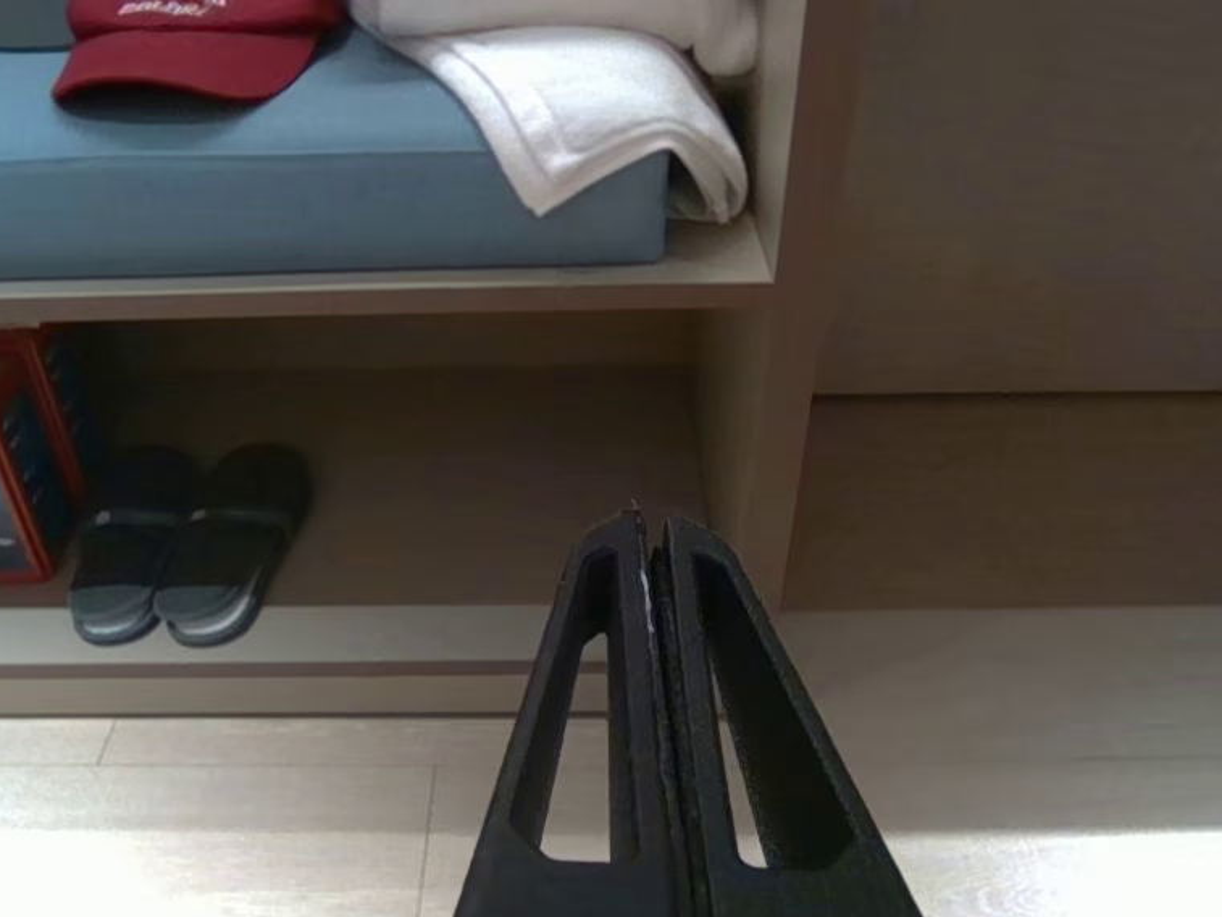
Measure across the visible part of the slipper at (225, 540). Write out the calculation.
Real size ≈ 10.2 cm
Endpoints: (187, 521), (277, 566)
Size in the image = √((277 - 187)² + (566 - 521)²) = 101 px
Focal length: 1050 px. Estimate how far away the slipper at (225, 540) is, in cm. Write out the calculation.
Distance from the camera = focal length × real size / size in the image = 1050 × 10.2 / 101 = 106.0 cm
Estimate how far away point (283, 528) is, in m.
1.041
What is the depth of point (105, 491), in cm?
105.5
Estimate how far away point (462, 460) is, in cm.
114.9
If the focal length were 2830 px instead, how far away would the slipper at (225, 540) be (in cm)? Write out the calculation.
Distance from the camera = focal length × real size / size in the image = 2830 × 10.2 / 101 = 285.8 cm
